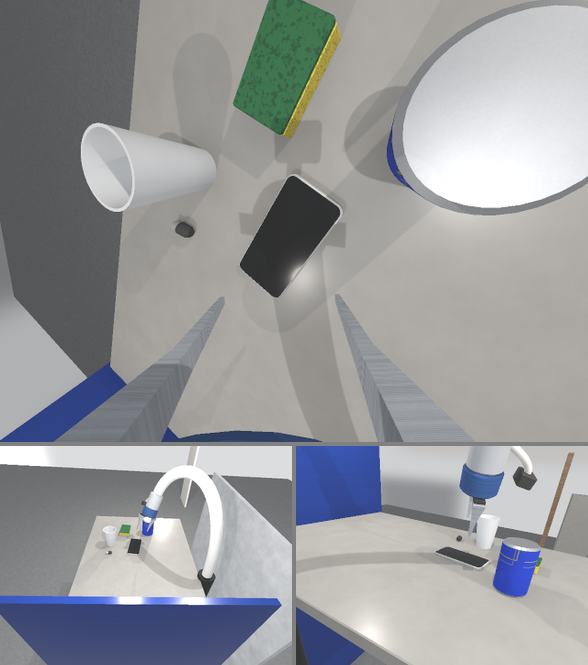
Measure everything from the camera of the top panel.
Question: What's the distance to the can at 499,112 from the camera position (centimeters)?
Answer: roughly 7.5 cm

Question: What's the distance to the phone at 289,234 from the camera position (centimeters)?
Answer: roughly 23.7 cm

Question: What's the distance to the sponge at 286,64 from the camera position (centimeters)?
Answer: roughly 17.6 cm

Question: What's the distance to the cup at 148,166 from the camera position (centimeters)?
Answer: roughly 18.0 cm

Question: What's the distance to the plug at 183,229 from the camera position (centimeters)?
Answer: roughly 29.1 cm

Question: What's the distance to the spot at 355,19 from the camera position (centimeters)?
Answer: roughly 17.5 cm

